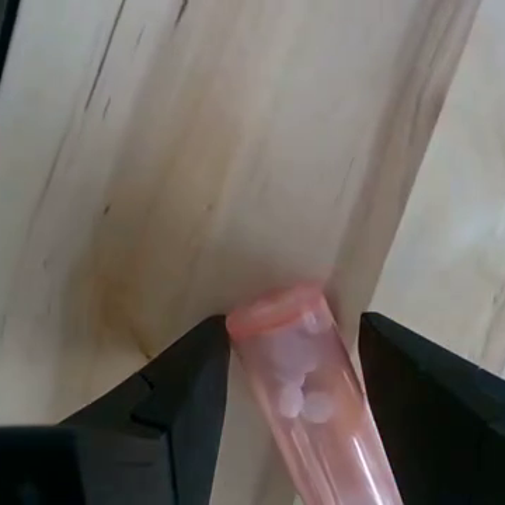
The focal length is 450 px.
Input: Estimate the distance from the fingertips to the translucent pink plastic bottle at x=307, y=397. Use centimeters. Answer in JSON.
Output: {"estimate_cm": 1.6}
